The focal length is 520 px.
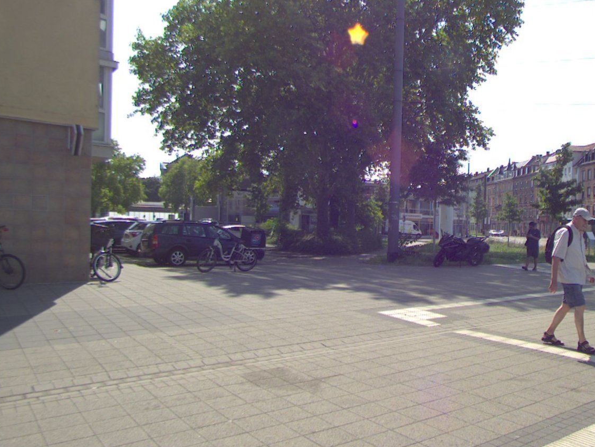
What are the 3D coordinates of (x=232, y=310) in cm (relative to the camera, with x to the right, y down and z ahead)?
(-103, 138, 885)

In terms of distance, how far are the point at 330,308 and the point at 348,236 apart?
19900mm

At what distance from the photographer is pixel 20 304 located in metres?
9.25

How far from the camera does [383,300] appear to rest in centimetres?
1012

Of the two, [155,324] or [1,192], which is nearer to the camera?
[155,324]

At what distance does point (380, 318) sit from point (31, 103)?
8432 mm

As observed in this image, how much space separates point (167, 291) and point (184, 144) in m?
24.7

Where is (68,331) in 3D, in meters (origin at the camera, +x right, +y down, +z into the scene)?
(-2.96, 1.37, 7.37)

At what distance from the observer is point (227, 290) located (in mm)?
10969

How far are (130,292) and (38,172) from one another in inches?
133

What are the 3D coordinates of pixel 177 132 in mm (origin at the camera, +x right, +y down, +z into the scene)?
(-6921, -5125, 32455)

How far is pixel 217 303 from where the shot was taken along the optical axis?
381 inches

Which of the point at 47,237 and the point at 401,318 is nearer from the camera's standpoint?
the point at 401,318

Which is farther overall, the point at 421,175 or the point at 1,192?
the point at 421,175

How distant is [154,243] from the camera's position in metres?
17.7

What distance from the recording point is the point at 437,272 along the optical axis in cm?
1503

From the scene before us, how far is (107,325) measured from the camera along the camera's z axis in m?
7.73

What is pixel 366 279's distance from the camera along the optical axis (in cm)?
1326

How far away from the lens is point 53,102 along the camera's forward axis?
11872 millimetres

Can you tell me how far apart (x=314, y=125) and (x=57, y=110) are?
30.6 ft

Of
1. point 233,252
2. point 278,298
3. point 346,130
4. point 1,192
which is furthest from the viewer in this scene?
point 346,130

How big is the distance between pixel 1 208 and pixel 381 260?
12.0m

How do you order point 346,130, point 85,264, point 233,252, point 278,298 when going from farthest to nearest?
point 346,130 > point 233,252 > point 85,264 > point 278,298
